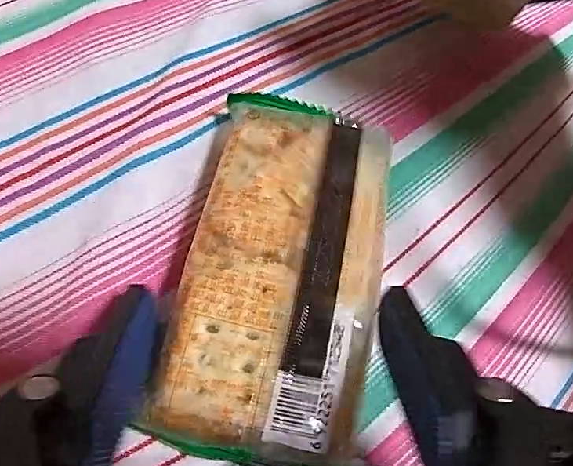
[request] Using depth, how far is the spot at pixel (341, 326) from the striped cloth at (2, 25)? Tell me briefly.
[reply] The distance is about 17.4 centimeters.
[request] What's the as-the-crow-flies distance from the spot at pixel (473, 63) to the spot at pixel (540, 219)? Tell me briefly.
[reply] Roughly 8.3 centimeters in a straight line.
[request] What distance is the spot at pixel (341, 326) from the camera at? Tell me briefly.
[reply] Close to 12.2 centimeters.
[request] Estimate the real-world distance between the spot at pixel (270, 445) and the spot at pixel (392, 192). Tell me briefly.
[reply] Close to 9.9 centimeters.
